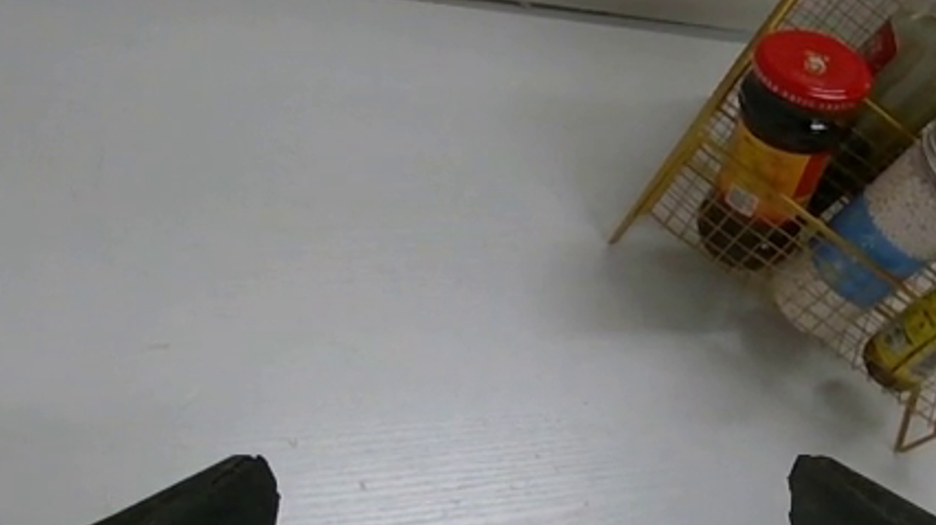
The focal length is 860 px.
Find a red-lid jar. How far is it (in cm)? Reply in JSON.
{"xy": [805, 86], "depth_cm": 44.8}
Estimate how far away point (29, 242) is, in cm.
42.2
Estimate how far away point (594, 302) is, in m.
0.55
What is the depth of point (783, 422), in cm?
57.2
